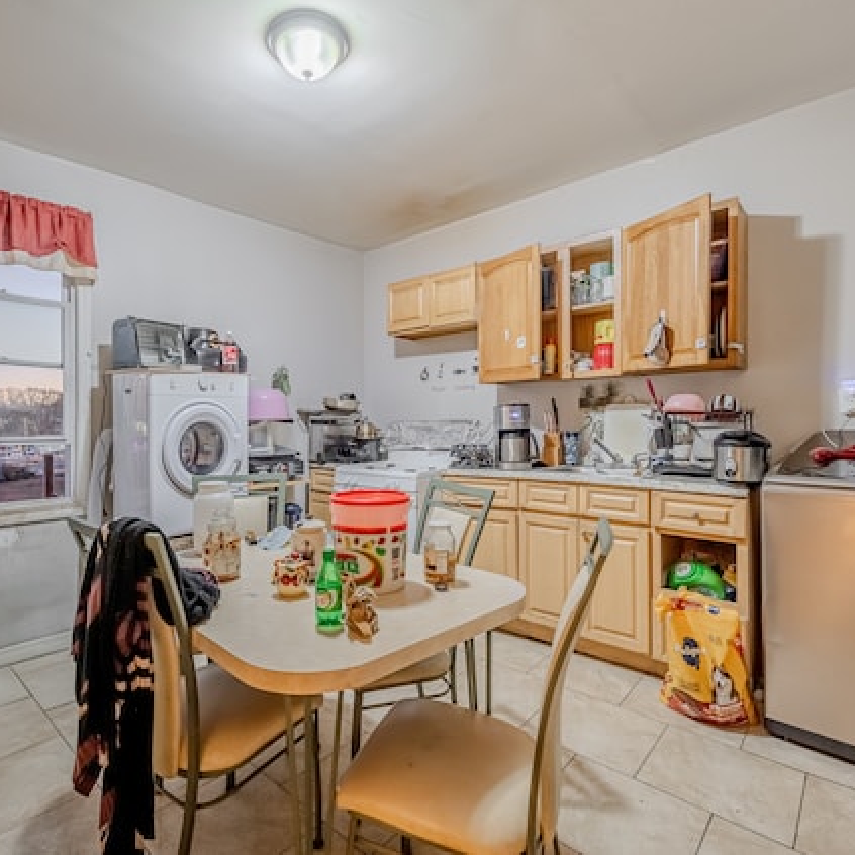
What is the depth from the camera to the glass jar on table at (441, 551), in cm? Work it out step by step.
Opposite edges: (439, 521), (439, 591)
True size parallel to the image plane ≈ 19.8 cm
Size in pixels = 591 - 521 = 70 px
Focal length ≈ 540 px
Distance from the camera = focal length · true size / size in pixels = 540 · 19.8 / 70 = 152.7 cm
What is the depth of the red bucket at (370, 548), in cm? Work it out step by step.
Opposite edges: (378, 488), (378, 594)
True size parallel to the image plane ≈ 27.8 cm
Size in pixels = 594 - 488 = 106 px
Distance from the camera = focal length · true size / size in pixels = 540 · 27.8 / 106 = 141.6 cm
